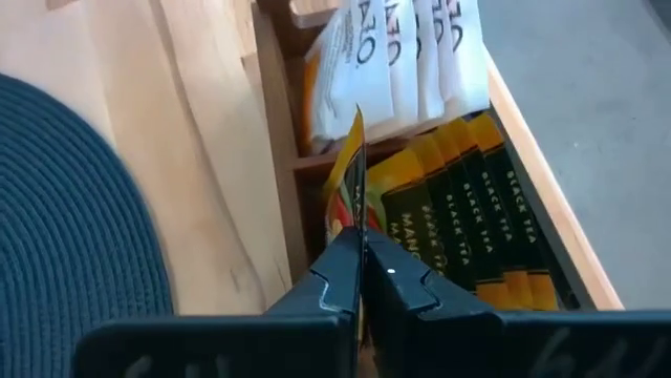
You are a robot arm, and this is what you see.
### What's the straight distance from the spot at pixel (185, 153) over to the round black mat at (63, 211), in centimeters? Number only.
7.8

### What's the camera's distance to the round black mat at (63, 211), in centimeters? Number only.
19.6

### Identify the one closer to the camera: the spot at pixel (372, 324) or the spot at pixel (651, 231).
spot at pixel (372, 324)

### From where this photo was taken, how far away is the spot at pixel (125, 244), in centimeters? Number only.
18.8

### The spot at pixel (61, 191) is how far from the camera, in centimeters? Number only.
19.7

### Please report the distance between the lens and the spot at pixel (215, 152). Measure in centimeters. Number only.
19.8

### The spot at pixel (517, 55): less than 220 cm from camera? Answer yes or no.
Yes.

